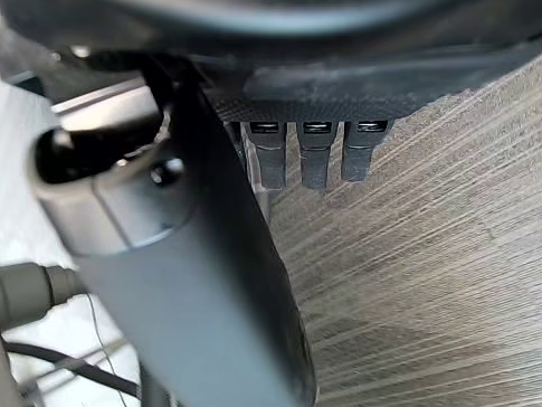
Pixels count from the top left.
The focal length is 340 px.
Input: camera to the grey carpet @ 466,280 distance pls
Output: I'd estimate 57.3 centimetres.
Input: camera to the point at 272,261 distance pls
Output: I'd estimate 6.8 centimetres.
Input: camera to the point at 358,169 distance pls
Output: I'd estimate 16.8 centimetres.
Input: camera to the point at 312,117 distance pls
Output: I'd estimate 9.6 centimetres.
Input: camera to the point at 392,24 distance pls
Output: I'd estimate 4.6 centimetres.
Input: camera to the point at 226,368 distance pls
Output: I'd estimate 6.2 centimetres.
